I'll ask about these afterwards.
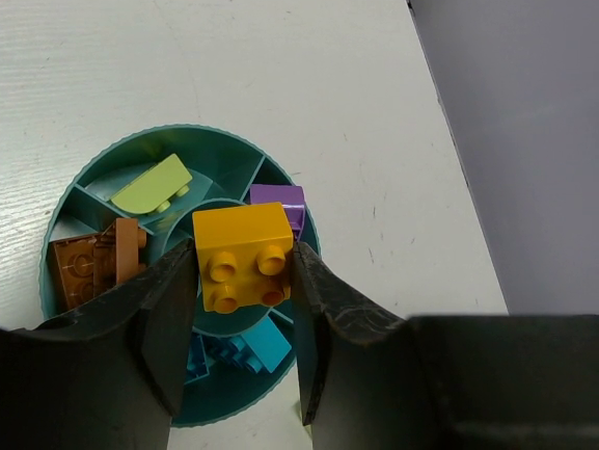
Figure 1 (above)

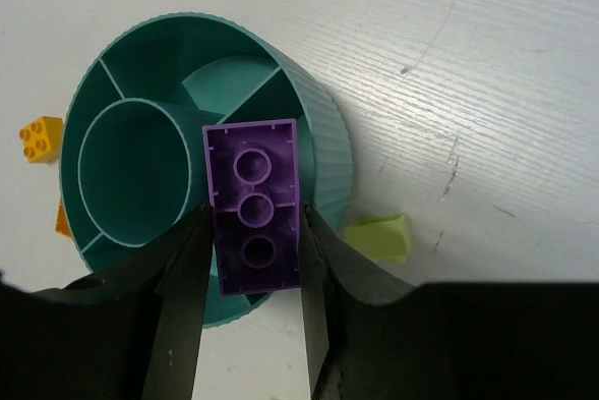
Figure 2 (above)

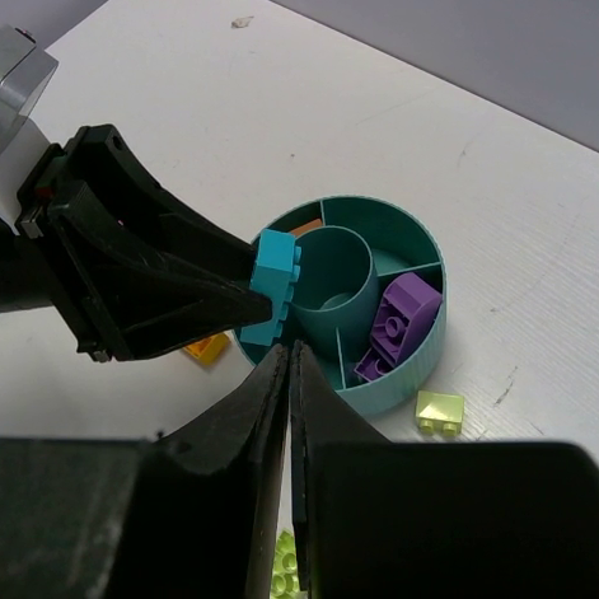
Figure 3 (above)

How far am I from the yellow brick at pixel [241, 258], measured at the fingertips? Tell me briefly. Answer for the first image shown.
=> 1.4 centimetres, roughly.
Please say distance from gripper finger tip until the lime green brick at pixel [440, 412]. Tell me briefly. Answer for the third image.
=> 22.8 centimetres in a straight line.
